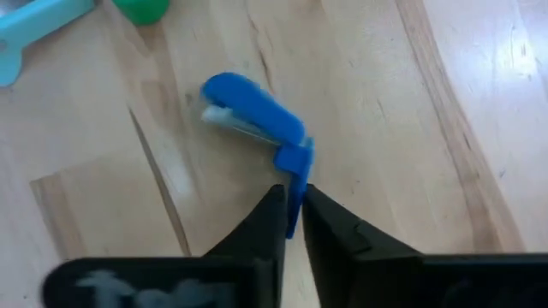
Q: Depth to point (476, 89), please.
a. 205 millimetres
b. 123 millimetres
A: b
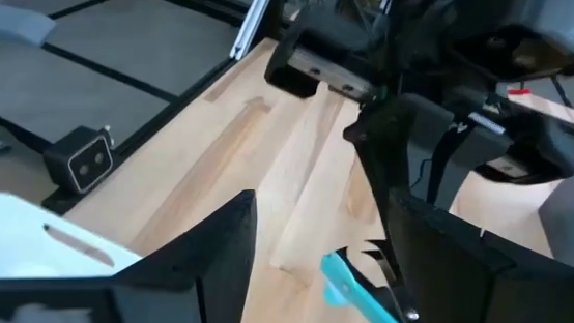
Q: Depth to point (165, 131), please.
a. 412 millimetres
b. 750 millimetres
c. 1364 millimetres
A: a
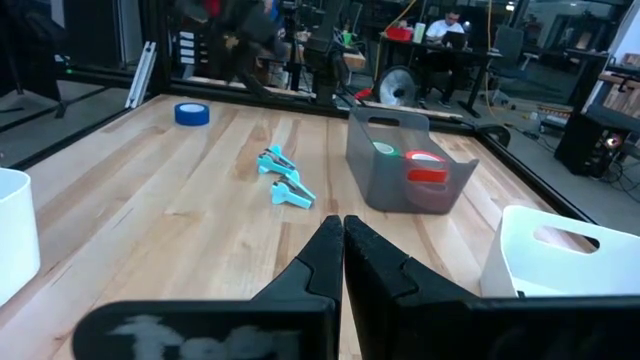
Q: Depth to point (442, 72), please.
a. 6437 millimetres
b. 3466 millimetres
A: b
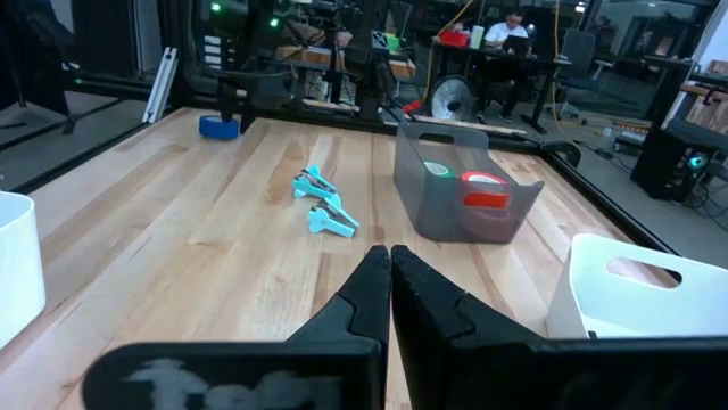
Q: Depth to point (606, 221), please.
a. 223 millimetres
b. 528 millimetres
c. 343 millimetres
A: b
